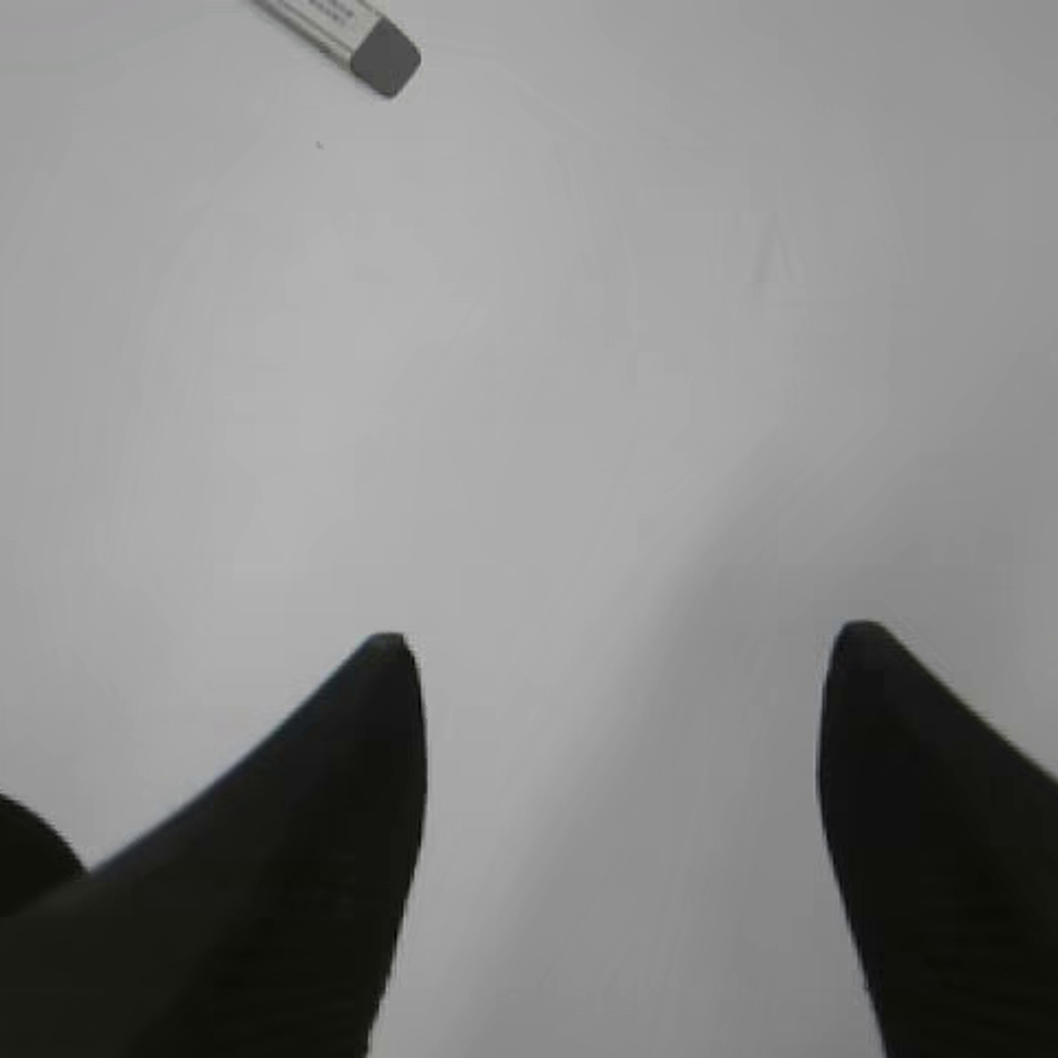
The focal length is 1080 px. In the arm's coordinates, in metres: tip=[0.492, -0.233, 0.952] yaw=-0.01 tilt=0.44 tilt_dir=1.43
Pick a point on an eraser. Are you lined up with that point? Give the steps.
Eraser: pixel (355, 34)
Going straight down, the gripper lands at: (581, 589)
Error right in the image ≈ -0.057 m
Error up in the image ≈ 0.144 m
Image right, in the arm's axes = (cos(yaw), sin(yaw)) = (cos(-0.01), sin(-0.01)) = (1.000, -0.010)
Image up, in the arm's axes = (-sin(yaw), cos(yaw)) = (0.010, 1.000)
Move = error right × image right + error up × image up = -0.057 × (1.000, -0.010) + 0.144 × (0.010, 1.000) = (-0.056, 0.145) m
Goal = tip + move = (0.492, -0.233) + (-0.056, 0.145) = (0.436, -0.088) m
Distance to move = √((-0.056)² + 0.145²) = 0.155 m
Lined up (within 0.02 m)? 0.155 ≥ 0.02, so no
